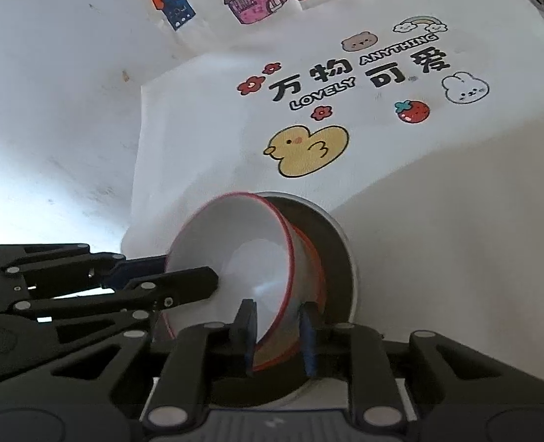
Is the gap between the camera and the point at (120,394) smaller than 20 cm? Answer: Yes
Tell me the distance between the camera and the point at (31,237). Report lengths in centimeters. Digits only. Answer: 73.1
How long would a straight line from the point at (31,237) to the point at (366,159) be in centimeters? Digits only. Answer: 78.8
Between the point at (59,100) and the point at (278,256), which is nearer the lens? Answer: point at (278,256)
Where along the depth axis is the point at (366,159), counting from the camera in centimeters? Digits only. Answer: 27.0
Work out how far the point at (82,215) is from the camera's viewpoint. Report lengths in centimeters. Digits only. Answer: 70.2
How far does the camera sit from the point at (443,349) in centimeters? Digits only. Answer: 8.0
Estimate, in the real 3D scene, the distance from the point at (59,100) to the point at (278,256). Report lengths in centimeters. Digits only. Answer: 50.2
